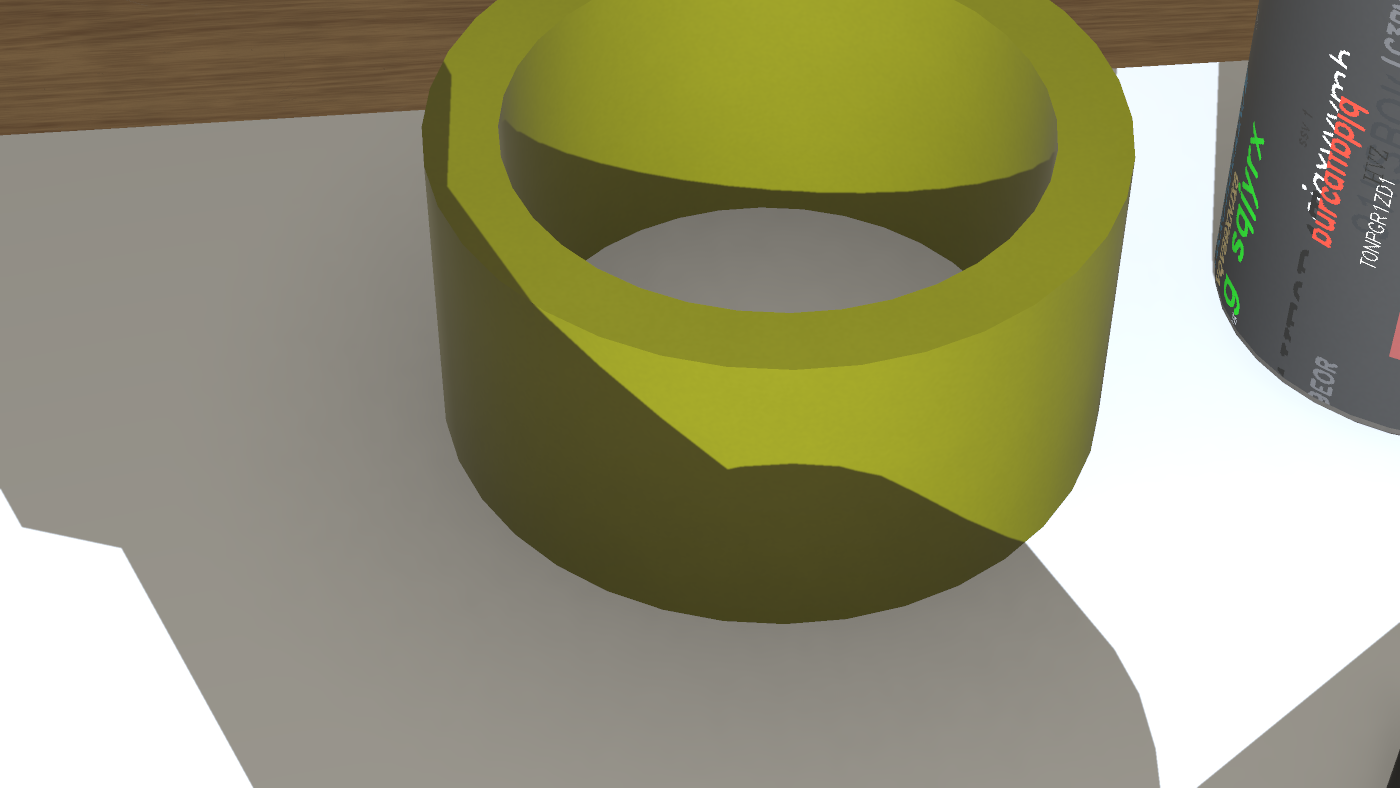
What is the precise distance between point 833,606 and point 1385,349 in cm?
8.6

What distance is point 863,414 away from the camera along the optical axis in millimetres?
355

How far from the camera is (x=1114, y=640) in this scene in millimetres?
380

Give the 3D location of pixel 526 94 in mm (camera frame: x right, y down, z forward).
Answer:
(-24, -42, 397)

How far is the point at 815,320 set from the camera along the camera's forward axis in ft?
1.16

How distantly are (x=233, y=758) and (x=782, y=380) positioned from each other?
88 mm

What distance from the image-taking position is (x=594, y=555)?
38.3cm

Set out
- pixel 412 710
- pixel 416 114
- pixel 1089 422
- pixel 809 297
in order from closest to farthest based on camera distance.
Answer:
pixel 412 710
pixel 1089 422
pixel 809 297
pixel 416 114

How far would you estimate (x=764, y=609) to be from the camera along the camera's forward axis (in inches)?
14.96

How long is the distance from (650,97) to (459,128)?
48 mm

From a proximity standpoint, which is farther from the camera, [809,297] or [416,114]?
[416,114]

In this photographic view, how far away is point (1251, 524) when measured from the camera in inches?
15.57

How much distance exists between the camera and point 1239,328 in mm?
415

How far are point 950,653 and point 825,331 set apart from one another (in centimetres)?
5.3

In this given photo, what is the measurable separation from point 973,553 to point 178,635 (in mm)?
108

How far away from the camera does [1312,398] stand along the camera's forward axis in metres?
0.41

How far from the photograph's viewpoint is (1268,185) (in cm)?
39.5

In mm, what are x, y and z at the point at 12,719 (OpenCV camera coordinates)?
(-90, 43, 370)

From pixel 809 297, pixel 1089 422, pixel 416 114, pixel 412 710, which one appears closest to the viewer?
pixel 412 710

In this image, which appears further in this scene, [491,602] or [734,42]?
[734,42]

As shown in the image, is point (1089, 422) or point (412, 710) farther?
point (1089, 422)

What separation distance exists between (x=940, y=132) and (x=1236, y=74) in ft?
0.24

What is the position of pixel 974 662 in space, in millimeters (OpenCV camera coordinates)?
(37, 36, 377)
